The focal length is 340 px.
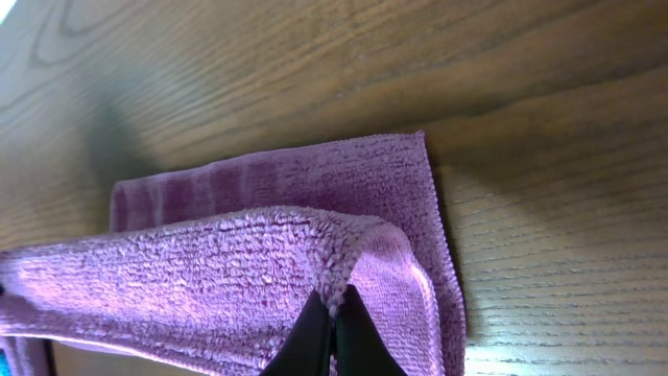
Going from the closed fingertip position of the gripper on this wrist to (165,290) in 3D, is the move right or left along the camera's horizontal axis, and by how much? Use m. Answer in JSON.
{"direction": "left", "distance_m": 0.087}

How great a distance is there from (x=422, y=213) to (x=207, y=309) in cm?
11.5

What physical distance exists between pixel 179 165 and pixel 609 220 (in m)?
0.26

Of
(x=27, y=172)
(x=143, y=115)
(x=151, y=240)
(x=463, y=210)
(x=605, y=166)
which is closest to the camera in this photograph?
(x=605, y=166)

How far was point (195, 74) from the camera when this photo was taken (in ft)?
0.80

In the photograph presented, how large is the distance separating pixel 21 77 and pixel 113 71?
0.765ft

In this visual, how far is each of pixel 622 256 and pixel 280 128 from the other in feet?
0.55

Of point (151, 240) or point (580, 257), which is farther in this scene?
point (151, 240)

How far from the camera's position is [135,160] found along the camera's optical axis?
0.945 feet

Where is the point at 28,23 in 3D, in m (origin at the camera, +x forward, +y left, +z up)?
(0.416, 0.374, 0.201)

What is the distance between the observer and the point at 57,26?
37.1 cm

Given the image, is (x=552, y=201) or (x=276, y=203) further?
(x=276, y=203)

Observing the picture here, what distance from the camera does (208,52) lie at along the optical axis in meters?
0.24

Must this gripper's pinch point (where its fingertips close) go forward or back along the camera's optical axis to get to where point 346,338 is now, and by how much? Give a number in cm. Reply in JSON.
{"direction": "back", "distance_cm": 3.1}

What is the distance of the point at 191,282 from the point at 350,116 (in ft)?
0.38

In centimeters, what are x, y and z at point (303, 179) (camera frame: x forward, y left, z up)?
(18.7, 1.5, 0.4)

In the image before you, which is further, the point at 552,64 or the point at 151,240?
the point at 151,240

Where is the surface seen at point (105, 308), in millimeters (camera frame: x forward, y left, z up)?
(205, 138, -75)

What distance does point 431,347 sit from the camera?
0.471 feet

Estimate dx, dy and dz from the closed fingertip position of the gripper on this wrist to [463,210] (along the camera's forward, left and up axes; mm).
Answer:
(52, -58, 24)

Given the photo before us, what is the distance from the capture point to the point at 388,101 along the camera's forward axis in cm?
16.6

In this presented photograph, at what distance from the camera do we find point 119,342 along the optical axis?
0.679 feet

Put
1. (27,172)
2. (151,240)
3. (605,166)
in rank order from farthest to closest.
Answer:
(27,172)
(151,240)
(605,166)

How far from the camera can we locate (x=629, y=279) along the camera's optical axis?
118mm

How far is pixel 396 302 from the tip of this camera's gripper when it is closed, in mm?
62

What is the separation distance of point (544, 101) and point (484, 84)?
24mm

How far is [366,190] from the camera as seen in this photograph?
0.17m
